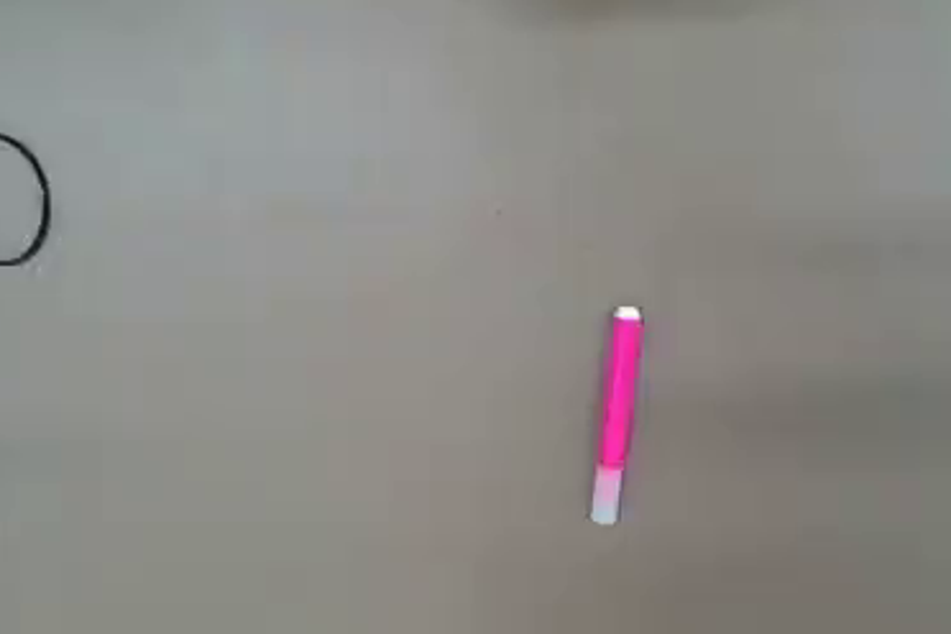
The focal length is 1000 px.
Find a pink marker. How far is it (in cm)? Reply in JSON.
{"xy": [630, 320], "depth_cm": 58.8}
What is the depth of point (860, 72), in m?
0.57
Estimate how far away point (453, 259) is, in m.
0.59
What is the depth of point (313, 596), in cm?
63.0
